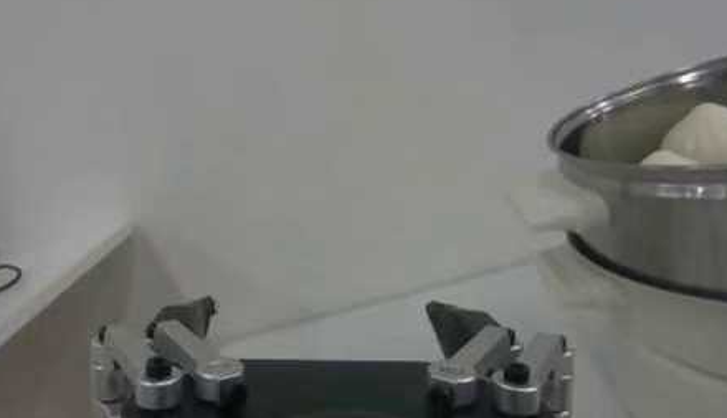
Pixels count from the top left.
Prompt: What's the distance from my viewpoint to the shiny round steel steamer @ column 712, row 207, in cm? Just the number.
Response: 29.3

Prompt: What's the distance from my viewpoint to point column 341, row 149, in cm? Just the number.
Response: 69.8

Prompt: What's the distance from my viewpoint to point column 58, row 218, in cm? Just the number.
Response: 72.1

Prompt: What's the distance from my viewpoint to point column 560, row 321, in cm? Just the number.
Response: 59.1

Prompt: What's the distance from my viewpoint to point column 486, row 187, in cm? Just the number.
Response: 70.9

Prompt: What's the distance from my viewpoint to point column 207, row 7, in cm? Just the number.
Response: 65.1

